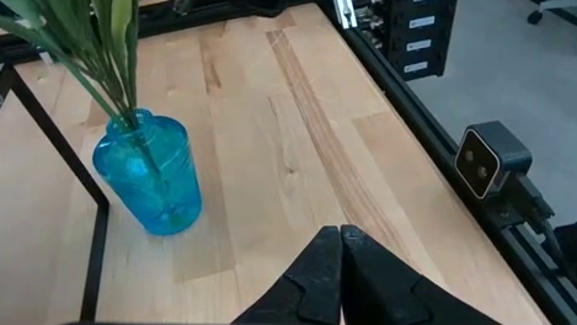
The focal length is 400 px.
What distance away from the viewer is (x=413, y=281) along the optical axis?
0.231ft

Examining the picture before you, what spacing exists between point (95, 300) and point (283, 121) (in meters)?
0.245

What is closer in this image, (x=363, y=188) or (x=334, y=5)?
(x=363, y=188)

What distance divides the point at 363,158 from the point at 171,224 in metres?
0.183

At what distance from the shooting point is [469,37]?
219.8cm

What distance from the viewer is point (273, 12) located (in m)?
0.291

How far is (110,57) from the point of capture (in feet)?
0.780

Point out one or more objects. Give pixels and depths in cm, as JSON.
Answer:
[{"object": "vase", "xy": [149, 171], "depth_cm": 28.5}]

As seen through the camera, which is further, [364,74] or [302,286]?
[364,74]

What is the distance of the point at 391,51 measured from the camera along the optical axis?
723mm

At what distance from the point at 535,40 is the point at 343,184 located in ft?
7.462

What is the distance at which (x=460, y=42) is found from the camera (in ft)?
7.132

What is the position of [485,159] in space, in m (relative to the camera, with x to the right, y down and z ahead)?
(0.145, -0.002, 0.292)

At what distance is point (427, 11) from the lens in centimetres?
68.4

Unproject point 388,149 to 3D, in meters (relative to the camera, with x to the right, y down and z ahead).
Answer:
(0.095, -0.012, 0.382)

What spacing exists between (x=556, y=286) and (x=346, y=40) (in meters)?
0.396

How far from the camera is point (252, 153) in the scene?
0.399m

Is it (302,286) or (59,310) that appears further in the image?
(59,310)
